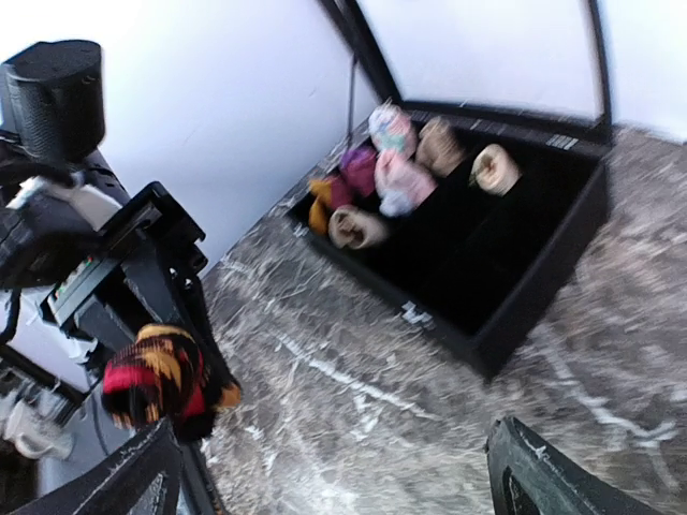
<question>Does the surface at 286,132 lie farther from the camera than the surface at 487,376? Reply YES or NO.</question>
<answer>YES</answer>
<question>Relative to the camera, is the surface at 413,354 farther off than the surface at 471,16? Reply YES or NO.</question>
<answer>NO</answer>
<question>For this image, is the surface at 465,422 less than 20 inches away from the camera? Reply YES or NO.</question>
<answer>YES</answer>
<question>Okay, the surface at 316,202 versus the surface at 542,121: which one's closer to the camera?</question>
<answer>surface at 542,121</answer>
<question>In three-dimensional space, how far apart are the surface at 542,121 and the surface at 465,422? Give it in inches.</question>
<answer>12.7</answer>
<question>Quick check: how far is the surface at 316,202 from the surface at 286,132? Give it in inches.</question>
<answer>13.1</answer>
